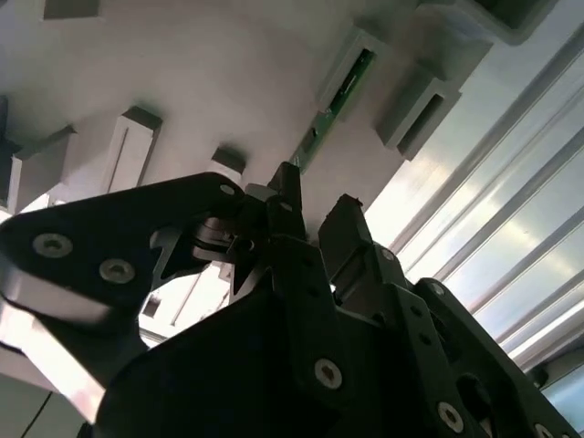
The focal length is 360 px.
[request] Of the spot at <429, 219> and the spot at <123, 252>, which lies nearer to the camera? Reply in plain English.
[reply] For the spot at <429, 219> versus the spot at <123, 252>, closer to the camera is the spot at <123, 252>.
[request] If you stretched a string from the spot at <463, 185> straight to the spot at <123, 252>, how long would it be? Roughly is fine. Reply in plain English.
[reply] Measured in 3D, the distance from the spot at <463, 185> to the spot at <123, 252> is 7 inches.
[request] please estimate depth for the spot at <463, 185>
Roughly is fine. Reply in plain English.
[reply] The distance from the camera to the spot at <463, 185> is 8 inches.
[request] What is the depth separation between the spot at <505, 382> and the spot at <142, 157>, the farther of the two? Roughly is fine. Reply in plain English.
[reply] From the viewpoint, the spot at <142, 157> is farther than the spot at <505, 382> by approximately 4 inches.
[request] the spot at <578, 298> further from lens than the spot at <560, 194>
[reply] yes
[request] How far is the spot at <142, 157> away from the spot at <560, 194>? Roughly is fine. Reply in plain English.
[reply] The segment joining the spot at <142, 157> and the spot at <560, 194> has a length of 9 inches.
